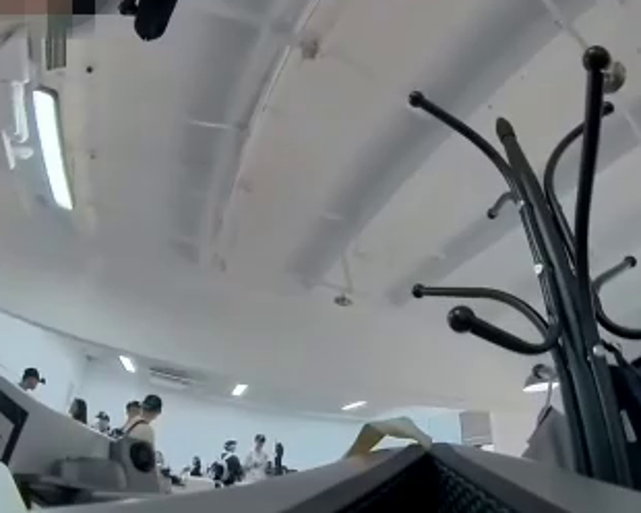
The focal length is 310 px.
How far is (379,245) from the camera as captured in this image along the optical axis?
3578 millimetres

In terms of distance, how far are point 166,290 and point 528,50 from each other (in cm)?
419.3

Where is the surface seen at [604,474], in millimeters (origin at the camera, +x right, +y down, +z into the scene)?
(198, 164, 132)

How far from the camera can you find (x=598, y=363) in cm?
17.4

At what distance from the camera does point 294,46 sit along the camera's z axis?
6.411 feet

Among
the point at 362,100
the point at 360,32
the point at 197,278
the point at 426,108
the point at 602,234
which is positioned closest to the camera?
the point at 426,108

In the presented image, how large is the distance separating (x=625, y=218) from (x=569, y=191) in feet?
2.888

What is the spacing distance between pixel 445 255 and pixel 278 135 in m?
2.340

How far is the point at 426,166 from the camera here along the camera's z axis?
8.657ft

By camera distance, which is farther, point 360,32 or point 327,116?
point 327,116

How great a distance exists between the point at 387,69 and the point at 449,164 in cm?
99.2

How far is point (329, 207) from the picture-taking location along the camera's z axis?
3.323 m

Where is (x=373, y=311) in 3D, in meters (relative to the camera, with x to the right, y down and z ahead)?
(0.715, 0.767, 4.345)

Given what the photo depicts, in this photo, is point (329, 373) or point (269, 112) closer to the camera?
point (269, 112)

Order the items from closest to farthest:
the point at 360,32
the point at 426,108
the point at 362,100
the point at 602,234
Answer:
the point at 426,108 < the point at 360,32 < the point at 362,100 < the point at 602,234

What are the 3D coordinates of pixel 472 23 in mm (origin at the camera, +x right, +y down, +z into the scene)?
(878, -1617, 1719)

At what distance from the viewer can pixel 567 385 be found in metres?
0.198

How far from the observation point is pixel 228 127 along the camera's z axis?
2569 millimetres

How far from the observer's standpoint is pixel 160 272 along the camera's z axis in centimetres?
387.4

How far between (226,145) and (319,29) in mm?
1224

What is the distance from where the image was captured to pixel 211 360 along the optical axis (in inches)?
138.31

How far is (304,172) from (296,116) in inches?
22.44

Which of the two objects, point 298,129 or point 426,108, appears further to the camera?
point 298,129
